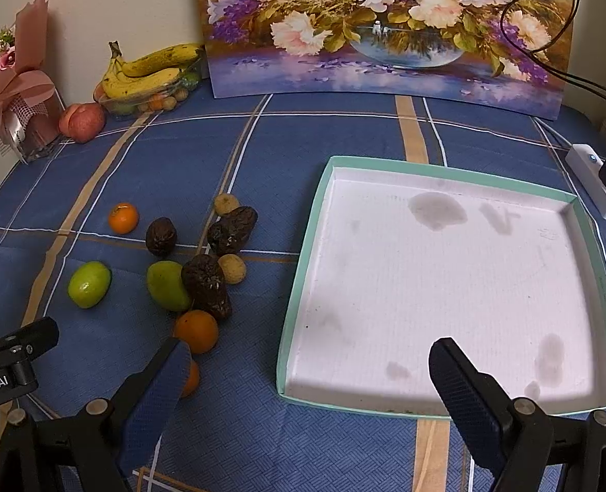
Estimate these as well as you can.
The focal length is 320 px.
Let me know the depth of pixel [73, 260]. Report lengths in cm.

30.5 centimeters

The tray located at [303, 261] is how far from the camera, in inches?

9.6 inches

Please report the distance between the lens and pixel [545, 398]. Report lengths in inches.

6.9 inches

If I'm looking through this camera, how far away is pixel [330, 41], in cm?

38.4 centimeters

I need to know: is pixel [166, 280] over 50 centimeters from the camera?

No

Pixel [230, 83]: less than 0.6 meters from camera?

Yes

